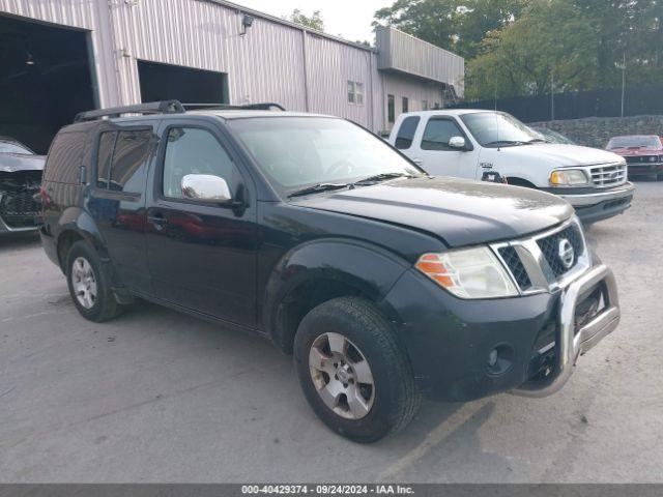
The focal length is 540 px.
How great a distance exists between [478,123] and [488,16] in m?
46.3

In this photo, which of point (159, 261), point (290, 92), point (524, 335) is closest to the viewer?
point (524, 335)

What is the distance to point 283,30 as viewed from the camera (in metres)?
18.7

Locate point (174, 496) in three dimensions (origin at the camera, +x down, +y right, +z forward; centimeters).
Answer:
(117, -74, 256)

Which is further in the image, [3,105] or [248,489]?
[3,105]

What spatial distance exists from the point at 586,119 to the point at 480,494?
27.2 meters

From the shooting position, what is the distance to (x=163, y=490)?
260cm

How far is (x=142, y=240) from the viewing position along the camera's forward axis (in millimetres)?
4113

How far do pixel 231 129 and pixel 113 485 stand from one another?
218cm

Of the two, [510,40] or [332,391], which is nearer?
[332,391]

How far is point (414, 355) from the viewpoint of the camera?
257 centimetres

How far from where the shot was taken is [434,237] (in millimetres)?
2615

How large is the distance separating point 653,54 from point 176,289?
3400 cm

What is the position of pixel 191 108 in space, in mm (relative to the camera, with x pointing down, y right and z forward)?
(-1304, -1304, 5055)

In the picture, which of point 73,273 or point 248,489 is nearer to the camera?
point 248,489

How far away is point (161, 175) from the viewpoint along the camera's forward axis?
13.0 ft

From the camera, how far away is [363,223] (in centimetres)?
281

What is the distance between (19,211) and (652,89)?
91.0 feet

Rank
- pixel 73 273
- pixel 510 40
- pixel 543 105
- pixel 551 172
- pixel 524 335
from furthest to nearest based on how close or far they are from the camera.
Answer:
pixel 510 40 > pixel 543 105 > pixel 551 172 > pixel 73 273 > pixel 524 335

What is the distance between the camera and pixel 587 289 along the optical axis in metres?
2.87

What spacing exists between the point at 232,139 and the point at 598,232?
6.57 meters

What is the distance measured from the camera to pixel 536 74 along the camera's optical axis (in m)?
36.5

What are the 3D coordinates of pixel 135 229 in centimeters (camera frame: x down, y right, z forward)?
(-15, -150, 416)
